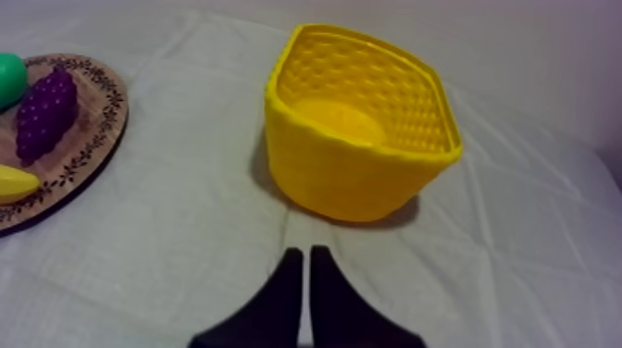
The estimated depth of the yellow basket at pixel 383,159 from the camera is 26.8 centimeters.
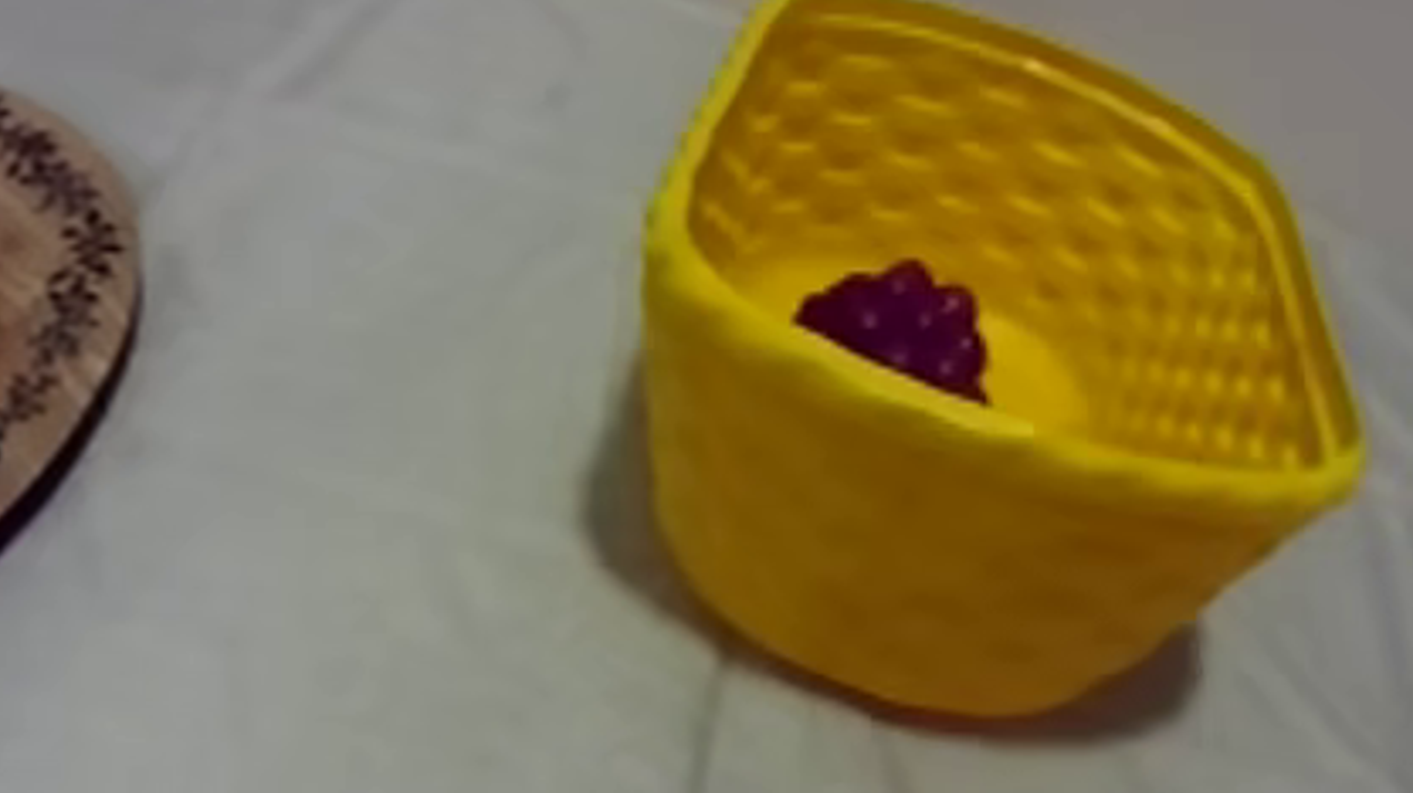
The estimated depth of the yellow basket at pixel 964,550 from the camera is 28.5 centimeters.
